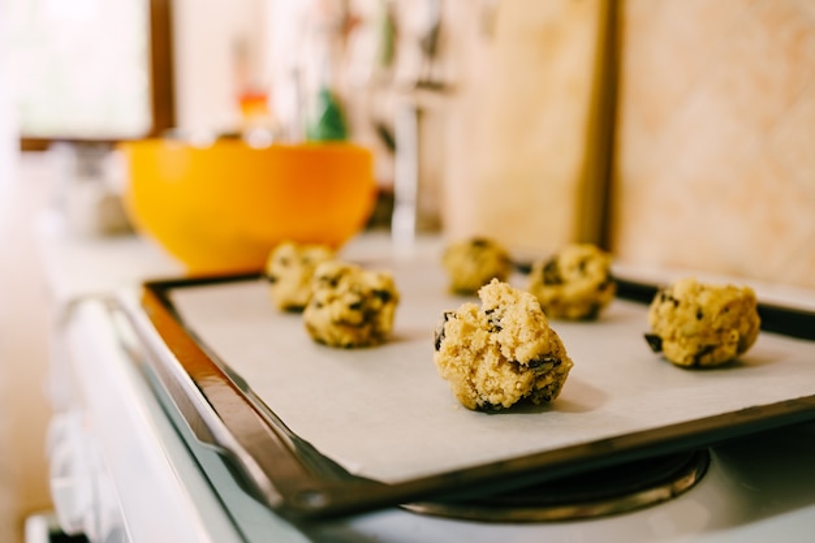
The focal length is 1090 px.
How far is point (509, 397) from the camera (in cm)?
49.7
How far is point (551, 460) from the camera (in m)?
0.423
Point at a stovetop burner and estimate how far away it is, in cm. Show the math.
Location: (581, 494)
Edge pixels: (404, 507), (706, 470)
Span in the image = √((706 − 404)² + (507 − 470)²) = 304 px
Actual span ≈ 12.7 cm
Depth = focal length × actual span ÷ span in the image = 1090 × 12.7 ÷ 304 = 45.5 cm
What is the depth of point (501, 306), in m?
0.517
